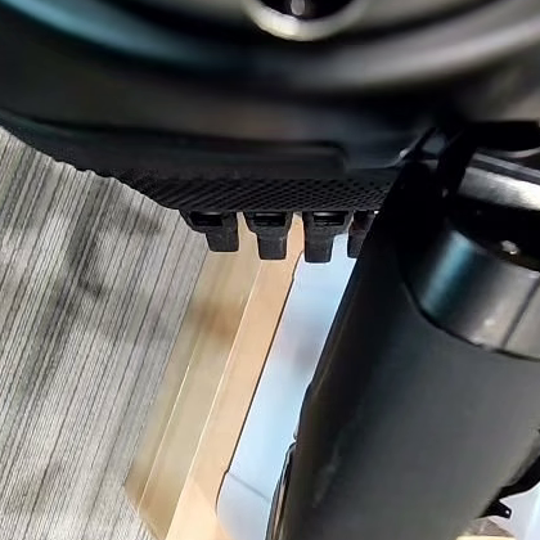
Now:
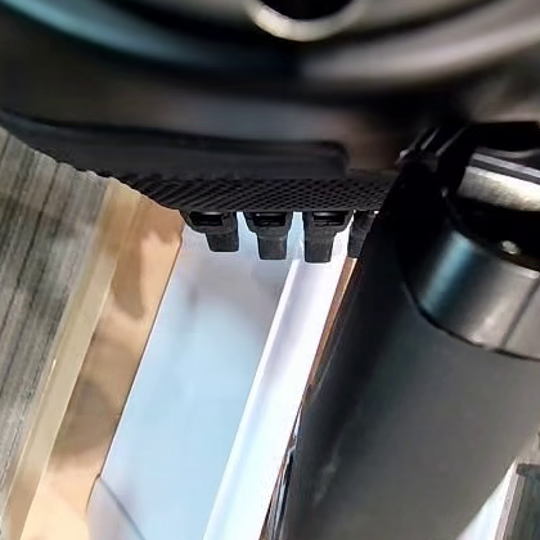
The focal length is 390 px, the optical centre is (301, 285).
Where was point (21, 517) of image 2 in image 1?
[167, 506]
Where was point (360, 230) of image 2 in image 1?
on the gripper
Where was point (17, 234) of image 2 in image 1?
[148, 268]
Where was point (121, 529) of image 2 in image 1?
[265, 513]
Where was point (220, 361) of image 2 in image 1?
hidden
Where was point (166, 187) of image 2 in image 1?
on the gripper
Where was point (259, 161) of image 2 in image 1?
on the gripper
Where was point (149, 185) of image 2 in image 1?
on the gripper
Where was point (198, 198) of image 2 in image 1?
on the gripper
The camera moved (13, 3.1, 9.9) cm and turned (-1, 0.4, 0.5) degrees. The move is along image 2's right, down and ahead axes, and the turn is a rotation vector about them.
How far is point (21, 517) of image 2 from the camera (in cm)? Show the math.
Match in image 1: (167, 506)
Lens distortion: small
Without the rotation = (167, 506) rotated by (1, -0.4, -0.5) degrees = (167, 499)
Shift in x = 167 − 21 = 146 px
Pixels from centre = 167 − 301 = -134 px
Depth = (focal length × move right − pixels from centre × move ahead) / shift = (390 × 13 − (-134) × 9.9) / 146 = (5070 − (-1326.6)) / 146 = 6396.6 / 146 = 43.8 cm
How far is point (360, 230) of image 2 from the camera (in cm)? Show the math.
Match in image 1: it moves with the camera, so can't triangulate
Depth ≈ 16.0 cm
